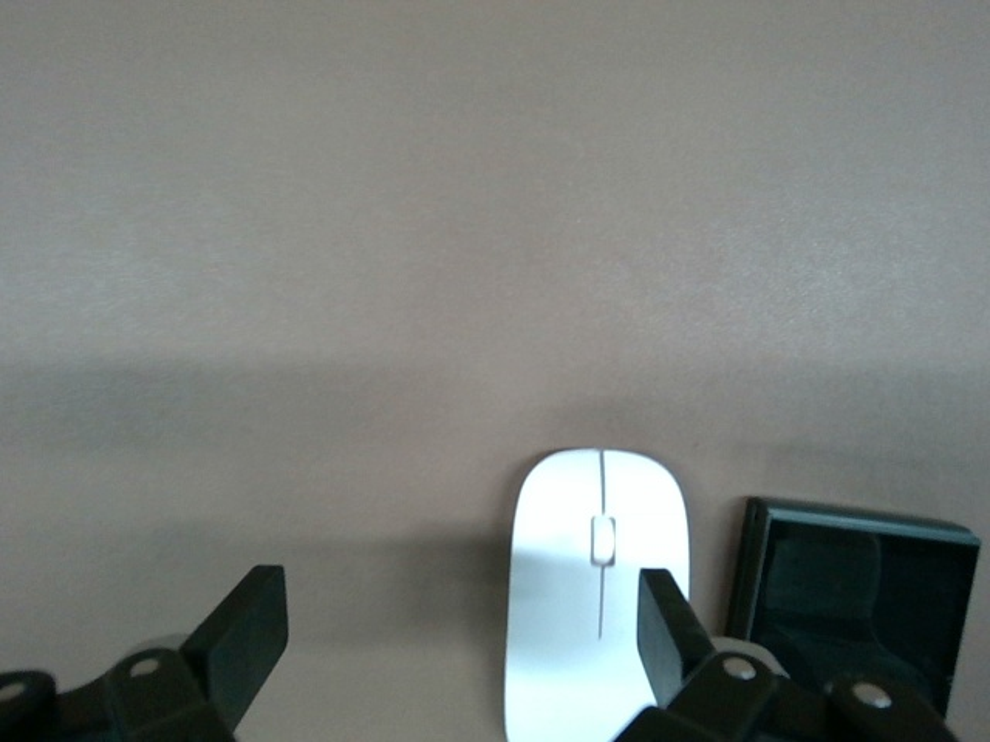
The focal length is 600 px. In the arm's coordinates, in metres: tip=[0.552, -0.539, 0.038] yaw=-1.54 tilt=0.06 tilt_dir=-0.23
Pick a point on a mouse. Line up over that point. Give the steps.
Mouse: pixel (597, 588)
Where the gripper would land: (468, 554)
Error right in the image ~ 0.040 m
Error up in the image ~ -0.003 m
Image right, in the arm's axes = (cos(yaw), sin(yaw)) = (cos(-1.54), sin(-1.54)) = (0.031, -1.000)
Image up, in the arm's axes = (-sin(yaw), cos(yaw)) = (1.000, 0.031)
Move = error right * image right + error up * image up = 0.040 * (0.031, -1.000) + (-0.003) * (1.000, 0.031) = (-0.002, -0.040) m
Target = tip + move = (0.552, -0.539) + (-0.002, -0.040) = (0.550, -0.579) m
Length of the move = sqrt((-0.002)**2 + (-0.040)**2) = 0.040 m
Lined up to begin with (within 0.02 m)? 0.040 >= 0.02, so no
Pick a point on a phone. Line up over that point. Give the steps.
Phone: pixel (851, 595)
Where the gripper would land: (468, 554)
Error right in the image ~ 0.126 m
Error up in the image ~ -0.013 m
Image right, in the arm's axes = (cos(yaw), sin(yaw)) = (cos(-1.54), sin(-1.54)) = (0.031, -1.000)
Image up, in the arm's axes = (-sin(yaw), cos(yaw)) = (1.000, 0.031)
Move = error right * image right + error up * image up = 0.126 * (0.031, -1.000) + (-0.013) * (1.000, 0.031) = (-0.009, -0.126) m
Target = tip + move = (0.552, -0.539) + (-0.009, -0.126) = (0.543, -0.665) m
Length of the move = sqrt((-0.009)**2 + (-0.126)**2) = 0.126 m
Lined up to begin with (within 0.02 m)? 0.126 >= 0.02, so no
